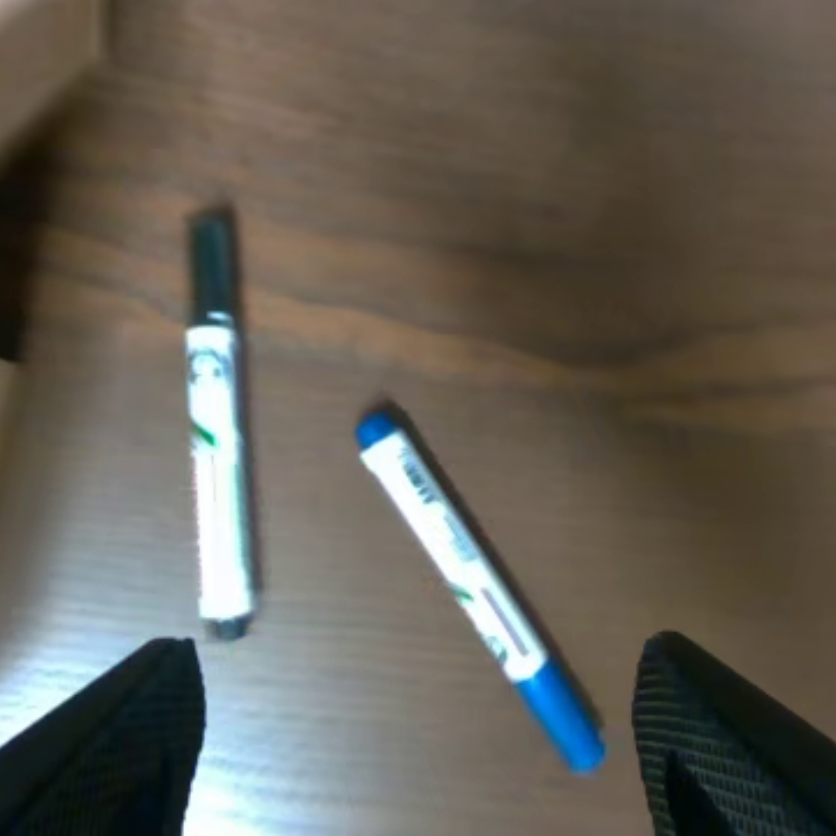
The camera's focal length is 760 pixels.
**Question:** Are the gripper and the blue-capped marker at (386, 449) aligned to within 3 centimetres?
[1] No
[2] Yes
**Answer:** 1

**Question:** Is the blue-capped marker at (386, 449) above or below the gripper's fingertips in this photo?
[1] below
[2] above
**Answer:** 2

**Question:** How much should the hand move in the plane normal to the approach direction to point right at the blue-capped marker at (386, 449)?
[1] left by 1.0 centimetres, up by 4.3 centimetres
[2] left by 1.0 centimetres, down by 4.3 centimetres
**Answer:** 2

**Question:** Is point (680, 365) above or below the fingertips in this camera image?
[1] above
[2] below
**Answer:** 1

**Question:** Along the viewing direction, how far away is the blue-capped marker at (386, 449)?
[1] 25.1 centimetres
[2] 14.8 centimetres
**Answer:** 1

